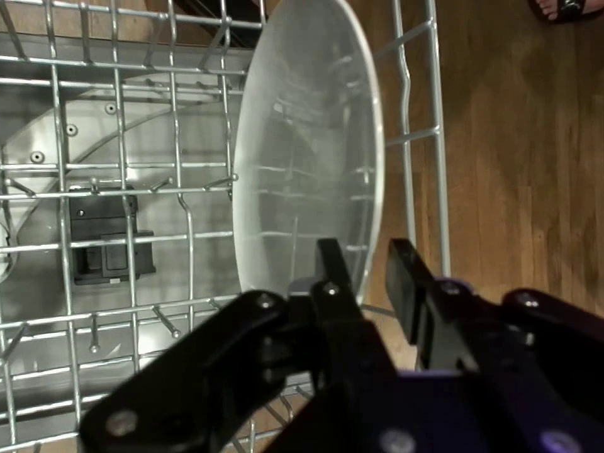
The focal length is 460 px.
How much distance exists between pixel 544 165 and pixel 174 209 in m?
1.18

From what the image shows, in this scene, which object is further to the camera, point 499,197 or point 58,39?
point 499,197

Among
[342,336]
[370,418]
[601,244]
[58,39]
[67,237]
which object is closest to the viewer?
[370,418]

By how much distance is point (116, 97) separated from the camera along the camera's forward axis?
0.34 m

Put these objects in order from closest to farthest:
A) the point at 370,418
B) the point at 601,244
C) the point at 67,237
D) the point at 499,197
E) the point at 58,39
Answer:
the point at 370,418, the point at 67,237, the point at 58,39, the point at 499,197, the point at 601,244

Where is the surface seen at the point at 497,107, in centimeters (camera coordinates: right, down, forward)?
(49.8, -30.3, 119.6)

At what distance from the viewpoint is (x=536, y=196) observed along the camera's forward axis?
124.9cm

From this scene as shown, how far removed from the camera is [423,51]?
1123mm

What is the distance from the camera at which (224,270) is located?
368 mm

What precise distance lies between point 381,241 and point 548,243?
0.50m

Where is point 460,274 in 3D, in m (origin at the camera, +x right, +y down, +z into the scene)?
(0.393, 0.120, 1.163)

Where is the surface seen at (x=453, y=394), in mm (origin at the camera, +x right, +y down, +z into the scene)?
(30, 33, 91)

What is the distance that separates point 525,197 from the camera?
1236mm

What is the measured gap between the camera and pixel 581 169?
130.7 cm

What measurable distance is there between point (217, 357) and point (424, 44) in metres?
1.17

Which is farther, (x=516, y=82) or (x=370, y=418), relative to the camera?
(x=516, y=82)

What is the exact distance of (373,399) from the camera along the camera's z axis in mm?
78

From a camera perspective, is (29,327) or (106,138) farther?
(106,138)

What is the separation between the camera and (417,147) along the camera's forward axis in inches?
44.09

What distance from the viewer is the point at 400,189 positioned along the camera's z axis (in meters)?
1.11

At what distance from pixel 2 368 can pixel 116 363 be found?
0.236 feet

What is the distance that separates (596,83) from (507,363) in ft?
4.98
